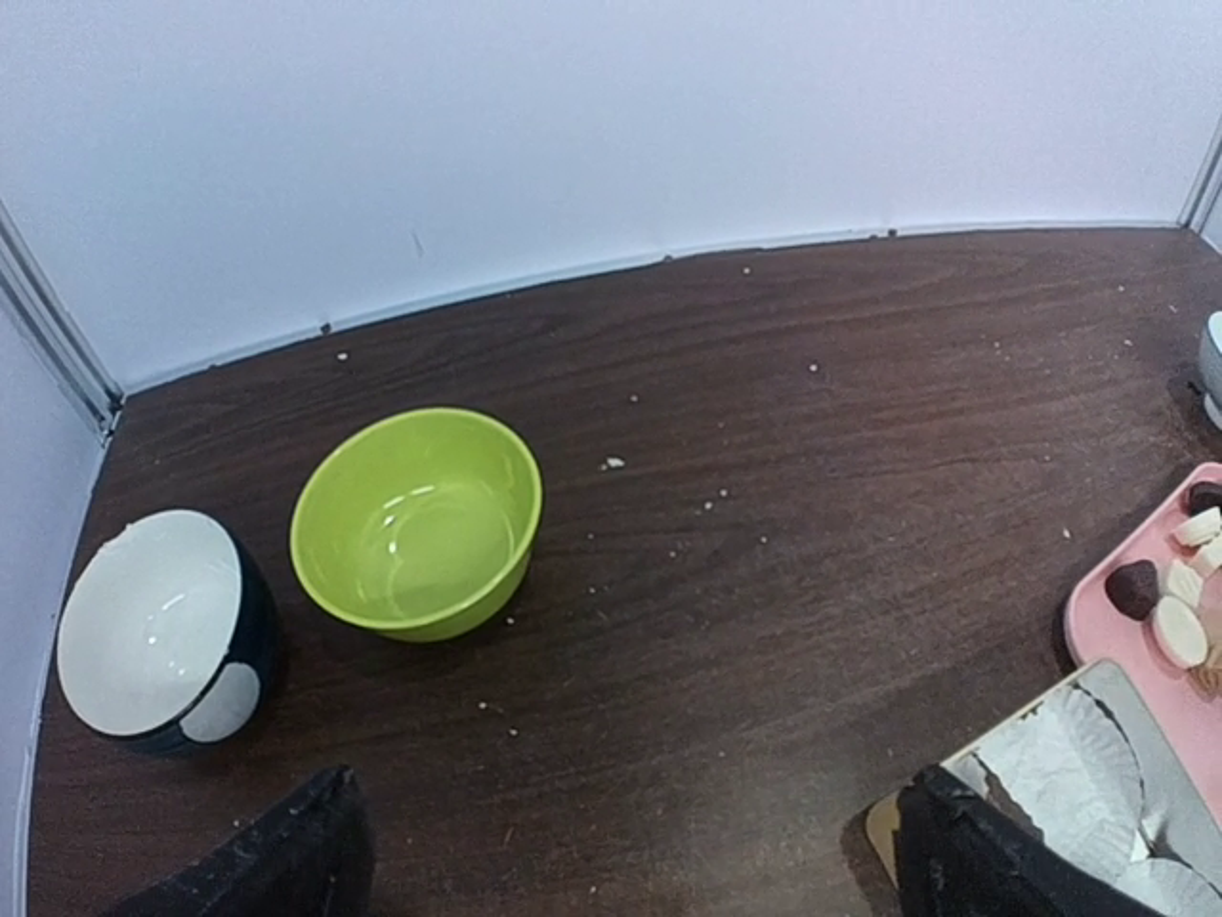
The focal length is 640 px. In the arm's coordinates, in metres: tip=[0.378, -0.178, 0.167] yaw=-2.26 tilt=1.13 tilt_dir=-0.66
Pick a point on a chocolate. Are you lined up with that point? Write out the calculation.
Chocolate: at (1131, 583)
Where the gripper would land if lowered vertically: (652, 883)
Offset right in the image ~ 0.245 m
Offset up in the image ~ 0.107 m
Image right, in the arm's axes = (cos(yaw), sin(yaw)) = (cos(-2.26), sin(-2.26)) = (-0.636, -0.772)
Image up, in the arm's axes = (-sin(yaw), cos(yaw)) = (0.772, -0.636)
Move = offset right * image right + offset up * image up = 0.245 * (-0.636, -0.772) + 0.107 * (0.772, -0.636) = (-0.073, -0.257) m
Goal = tip + move = (0.378, -0.178) + (-0.073, -0.257) = (0.305, -0.435) m
Distance to move = sqrt((-0.073)**2 + (-0.257)**2) = 0.267 m
Lined up (within 0.02 m)? 0.267 >= 0.02, so no
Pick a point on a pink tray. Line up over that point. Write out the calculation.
Pink tray: at (1100, 631)
Where the gripper would land if lowered vertically: (652, 883)
Offset right in the image ~ 0.225 m
Offset up in the image ~ 0.090 m
Image right, in the arm's axes = (cos(yaw), sin(yaw)) = (cos(-2.26), sin(-2.26)) = (-0.636, -0.772)
Image up, in the arm's axes = (-sin(yaw), cos(yaw)) = (0.772, -0.636)
Move = offset right * image right + offset up * image up = 0.225 * (-0.636, -0.772) + 0.090 * (0.772, -0.636) = (-0.074, -0.231) m
Goal = tip + move = (0.378, -0.178) + (-0.074, -0.231) = (0.304, -0.409) m
Distance to move = sqrt((-0.074)**2 + (-0.231)**2) = 0.243 m
Lined up before the move (within 0.02 m)? 0.243 >= 0.02, so no
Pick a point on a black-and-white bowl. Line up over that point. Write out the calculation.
Black-and-white bowl: at (167, 625)
Where the gripper would land if lowered vertically: (652, 883)
Offset right in the image ~ -0.238 m
Offset up in the image ~ 0.089 m
Image right, in the arm's axes = (cos(yaw), sin(yaw)) = (cos(-2.26), sin(-2.26)) = (-0.636, -0.772)
Image up, in the arm's axes = (-sin(yaw), cos(yaw)) = (0.772, -0.636)
Move = offset right * image right + offset up * image up = -0.238 * (-0.636, -0.772) + 0.089 * (0.772, -0.636) = (0.220, 0.127) m
Goal = tip + move = (0.378, -0.178) + (0.220, 0.127) = (0.598, -0.051) m
Distance to move = sqrt(0.220**2 + 0.127**2) = 0.254 m
Lined up before the move (within 0.02 m)? 0.254 >= 0.02, so no
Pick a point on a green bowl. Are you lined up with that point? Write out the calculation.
Green bowl: at (417, 516)
Where the gripper would land if lowered vertically: (652, 883)
Offset right in the image ~ -0.115 m
Offset up in the image ~ 0.163 m
Image right, in the arm's axes = (cos(yaw), sin(yaw)) = (cos(-2.26), sin(-2.26)) = (-0.636, -0.772)
Image up, in the arm's axes = (-sin(yaw), cos(yaw)) = (0.772, -0.636)
Move = offset right * image right + offset up * image up = -0.115 * (-0.636, -0.772) + 0.163 * (0.772, -0.636) = (0.199, -0.015) m
Goal = tip + move = (0.378, -0.178) + (0.199, -0.015) = (0.577, -0.193) m
Distance to move = sqrt(0.199**2 + (-0.015)**2) = 0.200 m
Lined up (within 0.02 m)? 0.200 >= 0.02, so no
